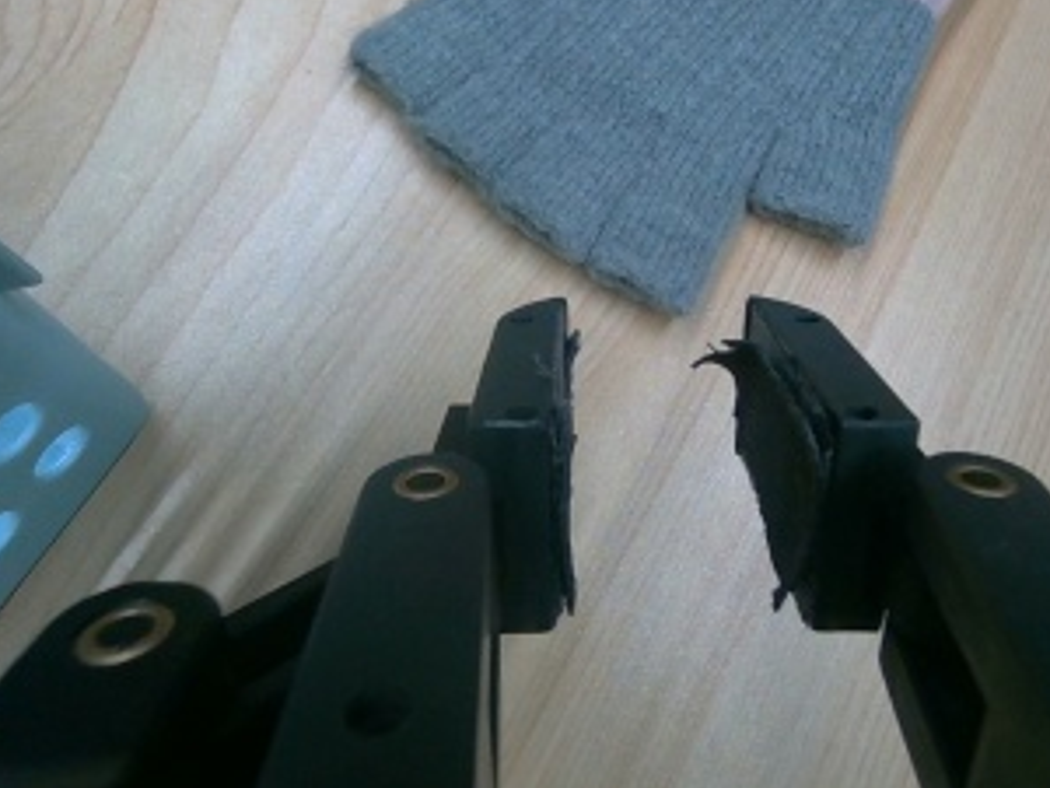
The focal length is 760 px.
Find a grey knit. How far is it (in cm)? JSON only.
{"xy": [638, 89], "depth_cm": 17.1}
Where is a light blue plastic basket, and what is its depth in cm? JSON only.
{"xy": [5, 422], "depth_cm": 9.9}
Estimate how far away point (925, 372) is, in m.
0.174
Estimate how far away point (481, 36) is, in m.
0.168
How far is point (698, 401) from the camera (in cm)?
16.1
